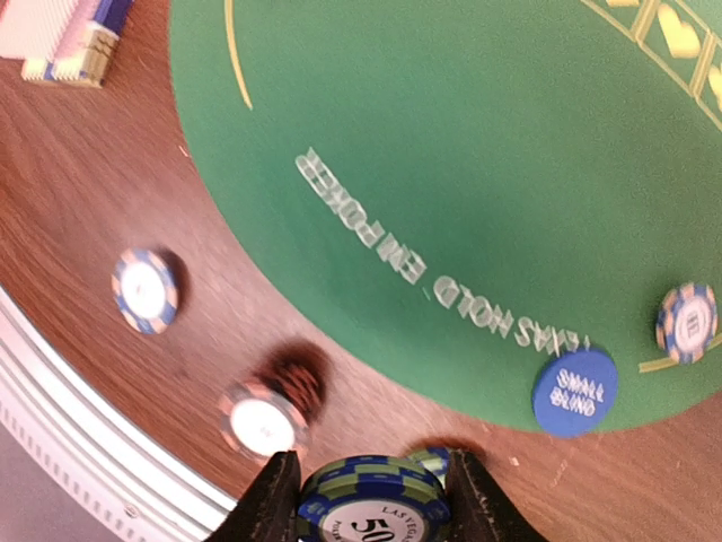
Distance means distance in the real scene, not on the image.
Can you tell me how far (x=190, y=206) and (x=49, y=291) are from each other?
0.418ft

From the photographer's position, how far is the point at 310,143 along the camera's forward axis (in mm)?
161

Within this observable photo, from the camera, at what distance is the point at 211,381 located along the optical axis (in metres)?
0.183

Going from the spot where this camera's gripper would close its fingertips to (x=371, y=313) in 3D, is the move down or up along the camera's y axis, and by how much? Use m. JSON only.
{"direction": "up", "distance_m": 0.035}

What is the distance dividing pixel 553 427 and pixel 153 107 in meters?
0.262

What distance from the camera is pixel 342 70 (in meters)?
0.156

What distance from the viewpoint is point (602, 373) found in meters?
0.161

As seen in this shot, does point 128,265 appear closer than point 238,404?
No

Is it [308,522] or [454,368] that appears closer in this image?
[308,522]

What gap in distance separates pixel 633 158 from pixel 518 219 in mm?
71

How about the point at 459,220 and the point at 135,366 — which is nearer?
the point at 459,220

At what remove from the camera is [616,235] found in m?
0.156

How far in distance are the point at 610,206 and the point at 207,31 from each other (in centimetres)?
21.6

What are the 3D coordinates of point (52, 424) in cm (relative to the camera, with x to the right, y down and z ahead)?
(-23.1, 11.4, 19.9)

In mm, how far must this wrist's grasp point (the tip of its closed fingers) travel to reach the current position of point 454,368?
87

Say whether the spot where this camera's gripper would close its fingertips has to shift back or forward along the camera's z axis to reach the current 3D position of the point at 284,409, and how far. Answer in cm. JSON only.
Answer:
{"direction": "forward", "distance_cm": 5.3}

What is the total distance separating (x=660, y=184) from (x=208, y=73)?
231mm

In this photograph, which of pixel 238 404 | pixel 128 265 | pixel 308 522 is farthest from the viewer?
pixel 128 265

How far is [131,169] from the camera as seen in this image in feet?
0.563

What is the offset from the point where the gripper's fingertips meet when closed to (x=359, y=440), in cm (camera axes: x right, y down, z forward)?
(-0.5, 3.3, 8.9)

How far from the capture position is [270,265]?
6.70 inches

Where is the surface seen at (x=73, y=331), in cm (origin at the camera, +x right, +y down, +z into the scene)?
(-18.3, 3.9, 18.8)

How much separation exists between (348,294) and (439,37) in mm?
124

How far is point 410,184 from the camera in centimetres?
16.1

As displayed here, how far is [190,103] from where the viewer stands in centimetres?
16.3

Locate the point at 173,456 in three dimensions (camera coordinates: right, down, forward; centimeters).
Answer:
(-11.8, 11.5, 19.4)

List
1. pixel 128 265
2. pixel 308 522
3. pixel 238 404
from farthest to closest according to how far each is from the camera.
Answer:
pixel 128 265
pixel 238 404
pixel 308 522
